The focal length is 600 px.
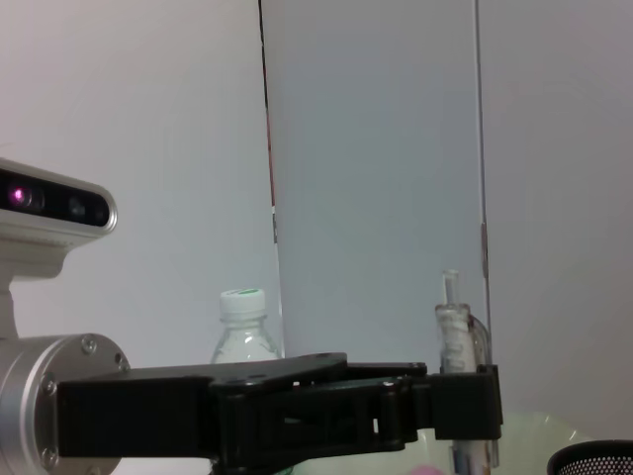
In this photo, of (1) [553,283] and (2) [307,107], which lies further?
(2) [307,107]

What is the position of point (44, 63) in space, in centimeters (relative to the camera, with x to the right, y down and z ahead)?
(-32.3, -20.3, 70.2)

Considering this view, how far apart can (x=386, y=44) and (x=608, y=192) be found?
0.292m

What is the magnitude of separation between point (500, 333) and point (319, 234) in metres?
0.304

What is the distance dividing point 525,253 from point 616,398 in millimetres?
127

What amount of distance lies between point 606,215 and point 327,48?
0.403m

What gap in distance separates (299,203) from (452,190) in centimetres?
28.9

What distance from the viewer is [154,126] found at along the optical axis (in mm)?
770

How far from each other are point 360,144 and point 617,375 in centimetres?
35.7

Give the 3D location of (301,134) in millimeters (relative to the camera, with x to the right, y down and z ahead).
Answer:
(-29, -138, 786)

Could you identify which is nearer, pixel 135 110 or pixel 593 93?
pixel 593 93

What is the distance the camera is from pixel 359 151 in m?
0.678

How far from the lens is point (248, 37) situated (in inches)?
32.89

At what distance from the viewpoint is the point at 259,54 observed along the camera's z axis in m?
0.845

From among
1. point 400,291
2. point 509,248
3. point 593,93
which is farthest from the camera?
point 400,291

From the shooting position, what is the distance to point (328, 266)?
755 millimetres

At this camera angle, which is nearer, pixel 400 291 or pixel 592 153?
pixel 592 153

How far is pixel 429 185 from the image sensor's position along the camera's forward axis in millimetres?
585

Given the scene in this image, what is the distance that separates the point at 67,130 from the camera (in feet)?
2.354

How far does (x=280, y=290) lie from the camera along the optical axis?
875 mm

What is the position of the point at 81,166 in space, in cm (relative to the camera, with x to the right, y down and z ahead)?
(-29.1, -8.7, 72.7)

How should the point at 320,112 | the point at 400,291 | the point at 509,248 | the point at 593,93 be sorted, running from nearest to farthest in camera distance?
1. the point at 593,93
2. the point at 509,248
3. the point at 400,291
4. the point at 320,112

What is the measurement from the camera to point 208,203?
81.2cm
